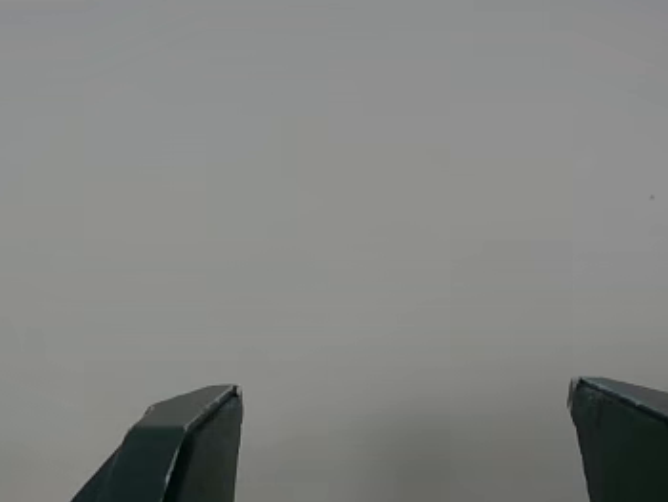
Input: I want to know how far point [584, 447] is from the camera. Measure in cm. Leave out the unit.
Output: 9.5
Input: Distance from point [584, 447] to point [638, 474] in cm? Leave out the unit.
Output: 1.5
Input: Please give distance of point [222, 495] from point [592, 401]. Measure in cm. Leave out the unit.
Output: 4.7
